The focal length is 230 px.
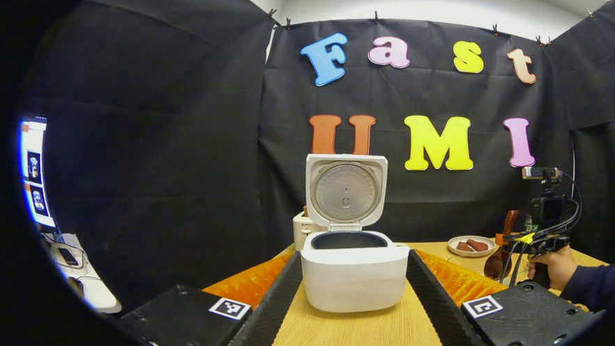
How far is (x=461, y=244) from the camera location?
2.256ft

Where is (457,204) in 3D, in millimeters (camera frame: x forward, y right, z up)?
(874, 701, -188)

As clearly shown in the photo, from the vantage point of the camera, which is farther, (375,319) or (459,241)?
(459,241)

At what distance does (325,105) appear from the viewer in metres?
1.06

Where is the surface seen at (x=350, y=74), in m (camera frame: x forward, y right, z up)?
(1.027, 0.199, 0.576)

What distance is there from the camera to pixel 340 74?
1037mm

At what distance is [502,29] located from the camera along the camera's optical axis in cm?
71.3

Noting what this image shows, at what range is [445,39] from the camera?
33.44 inches

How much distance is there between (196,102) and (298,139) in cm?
53.7

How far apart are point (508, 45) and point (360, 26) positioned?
38.28 inches

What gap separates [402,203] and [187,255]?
1.00 metres

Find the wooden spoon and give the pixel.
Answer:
[496,267]

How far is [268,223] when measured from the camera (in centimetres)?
112.5

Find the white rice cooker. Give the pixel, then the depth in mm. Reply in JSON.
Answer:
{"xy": [353, 271], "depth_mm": 358}

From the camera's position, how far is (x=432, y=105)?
0.93m

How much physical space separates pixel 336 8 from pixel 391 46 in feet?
3.15

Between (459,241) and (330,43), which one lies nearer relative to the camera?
(459,241)

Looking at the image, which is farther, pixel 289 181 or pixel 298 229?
pixel 289 181

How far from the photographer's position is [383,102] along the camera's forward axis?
997 mm
